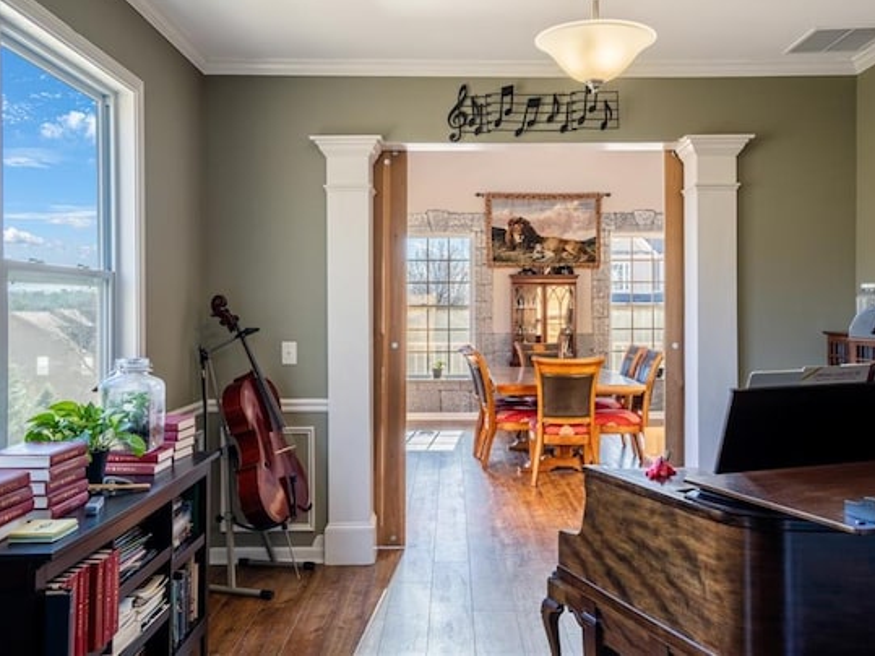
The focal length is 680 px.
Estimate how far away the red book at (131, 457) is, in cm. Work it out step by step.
Edges: (106, 460), (172, 451)
True size ≈ 22.4 cm
Apparent size = √((172 − 106)² + (460 − 451)²) = 67 px
Depth = focal length × true size / apparent size = 680 × 22.4 / 67 = 227.3 cm
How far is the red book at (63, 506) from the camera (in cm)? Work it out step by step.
Edges: (30, 517), (88, 497)
True size ≈ 16.8 cm
Apparent size = √((88 − 30)² + (517 − 497)²) = 61 px
Depth = focal length × true size / apparent size = 680 × 16.8 / 61 = 187.3 cm
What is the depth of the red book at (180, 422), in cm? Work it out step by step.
Edges: (164, 422), (196, 422)
True size ≈ 11.8 cm
Apparent size = 196 − 164 = 32 px
Depth = focal length × true size / apparent size = 680 × 11.8 / 32 = 250.8 cm
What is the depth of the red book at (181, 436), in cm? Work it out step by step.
Edges: (164, 436), (195, 435)
True size ≈ 11.5 cm
Apparent size = √((195 − 164)² + (436 − 435)²) = 31 px
Depth = focal length × true size / apparent size = 680 × 11.5 / 31 = 252.3 cm
